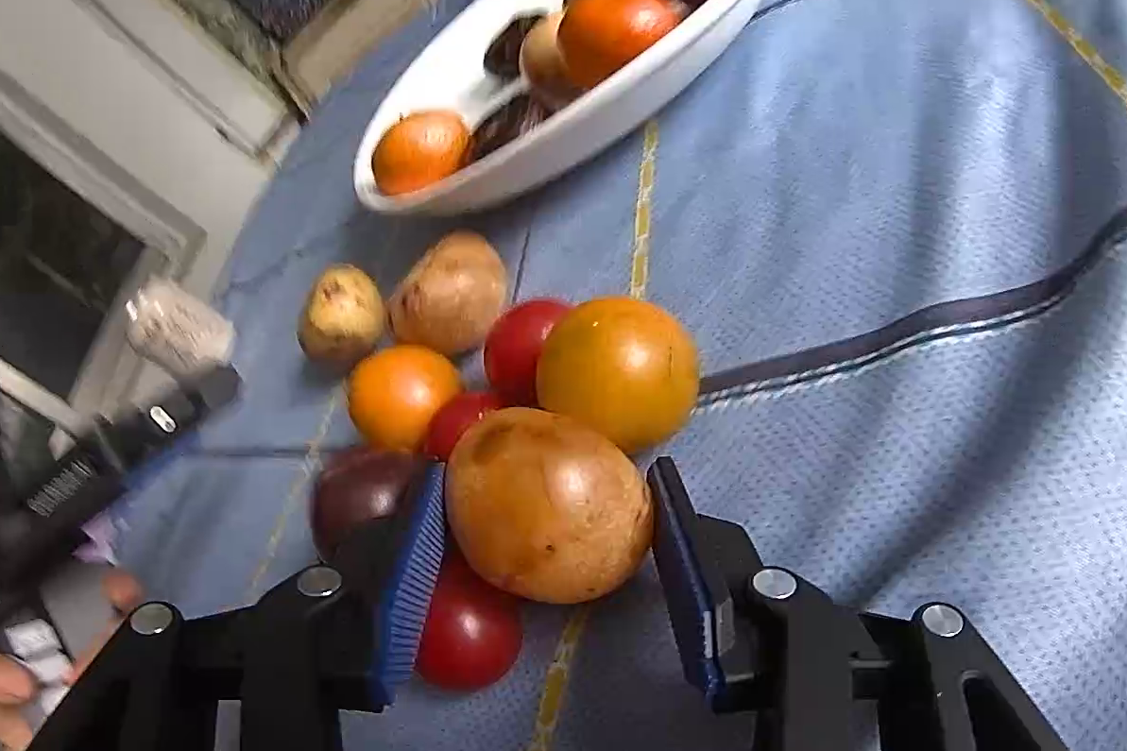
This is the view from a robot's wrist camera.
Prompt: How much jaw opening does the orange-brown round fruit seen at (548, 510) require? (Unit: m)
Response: 0.041 m

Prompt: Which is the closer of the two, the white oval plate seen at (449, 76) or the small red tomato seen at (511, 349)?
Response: the small red tomato

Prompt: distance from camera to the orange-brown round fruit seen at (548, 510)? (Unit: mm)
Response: 97 mm

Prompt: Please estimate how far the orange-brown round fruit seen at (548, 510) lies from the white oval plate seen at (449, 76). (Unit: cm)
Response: 32.3 cm

